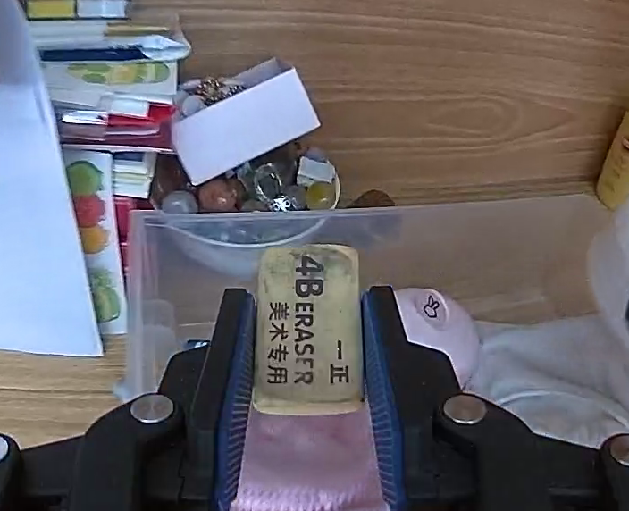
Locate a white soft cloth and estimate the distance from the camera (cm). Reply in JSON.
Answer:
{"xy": [561, 375], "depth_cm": 22.5}

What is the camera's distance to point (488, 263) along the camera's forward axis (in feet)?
1.021

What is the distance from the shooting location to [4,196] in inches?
7.61

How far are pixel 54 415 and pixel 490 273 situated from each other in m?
0.252

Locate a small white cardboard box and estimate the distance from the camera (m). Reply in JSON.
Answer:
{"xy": [242, 120], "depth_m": 0.260}

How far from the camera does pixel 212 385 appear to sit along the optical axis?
9.1 centimetres

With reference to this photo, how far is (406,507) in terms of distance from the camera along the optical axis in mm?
71

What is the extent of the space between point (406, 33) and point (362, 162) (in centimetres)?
9.7

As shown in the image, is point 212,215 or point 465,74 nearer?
point 212,215

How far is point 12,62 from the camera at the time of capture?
0.485ft

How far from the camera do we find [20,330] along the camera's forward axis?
0.249 metres

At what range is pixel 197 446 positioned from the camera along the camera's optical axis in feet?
0.258

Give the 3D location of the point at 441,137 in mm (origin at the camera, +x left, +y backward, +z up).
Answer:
(-92, -383, 84)

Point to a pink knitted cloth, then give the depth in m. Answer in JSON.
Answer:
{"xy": [310, 492], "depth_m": 0.137}

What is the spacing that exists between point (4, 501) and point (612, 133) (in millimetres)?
489

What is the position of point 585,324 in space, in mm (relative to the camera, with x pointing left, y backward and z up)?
(-127, -237, -36)

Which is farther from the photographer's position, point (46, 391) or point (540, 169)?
point (540, 169)

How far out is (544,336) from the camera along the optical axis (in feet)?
0.798

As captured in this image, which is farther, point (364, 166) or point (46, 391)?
point (364, 166)

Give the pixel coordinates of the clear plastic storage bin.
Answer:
(489,231)

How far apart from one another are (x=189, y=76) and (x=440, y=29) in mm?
162
